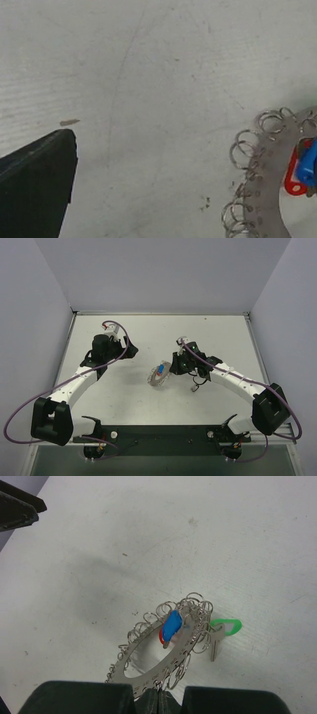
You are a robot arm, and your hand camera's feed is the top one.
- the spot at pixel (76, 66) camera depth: 12 inches
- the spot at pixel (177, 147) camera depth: 12 inches
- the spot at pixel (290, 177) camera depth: 12 inches
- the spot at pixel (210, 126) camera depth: 13 inches
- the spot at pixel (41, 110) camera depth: 11 inches
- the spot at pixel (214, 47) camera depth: 13 inches
